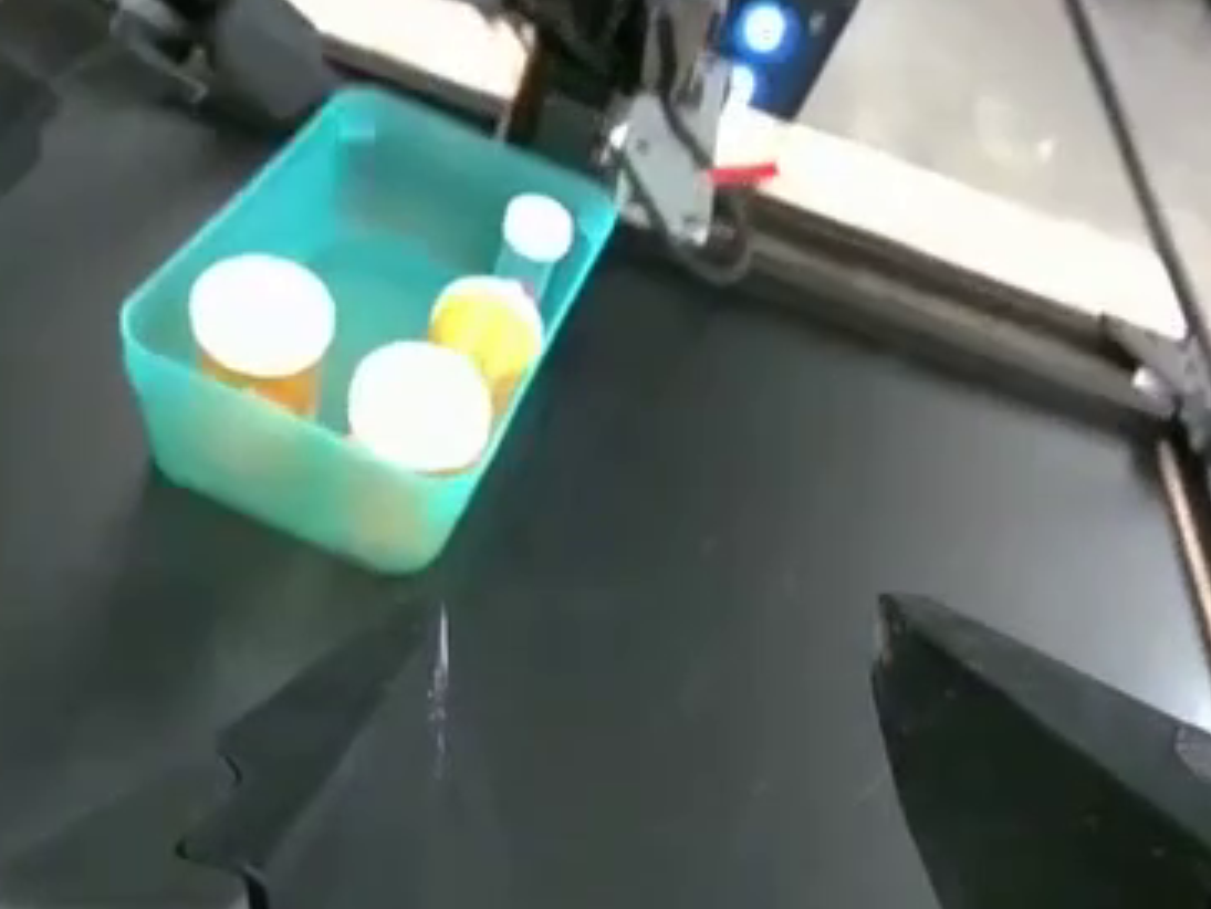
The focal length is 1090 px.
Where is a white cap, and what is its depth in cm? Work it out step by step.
Location: (260, 296)
Edges: (190, 316), (333, 316)
Size in pixels = 333 - 190 = 143 px
Real size: about 4.5 cm
Distance = focal length * real size / size in pixels = 1090 * 4.5 / 143 = 34.3 cm
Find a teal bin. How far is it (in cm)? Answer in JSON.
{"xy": [383, 190], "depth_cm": 47.1}
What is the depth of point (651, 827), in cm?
34.9
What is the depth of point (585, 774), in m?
0.355
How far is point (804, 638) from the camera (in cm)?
41.8
